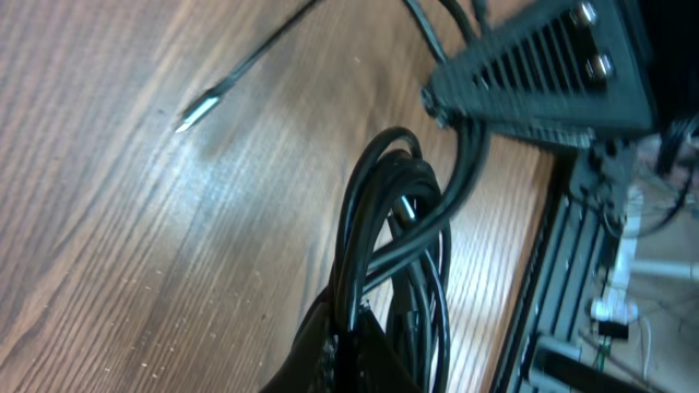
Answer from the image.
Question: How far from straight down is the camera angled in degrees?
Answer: 16 degrees

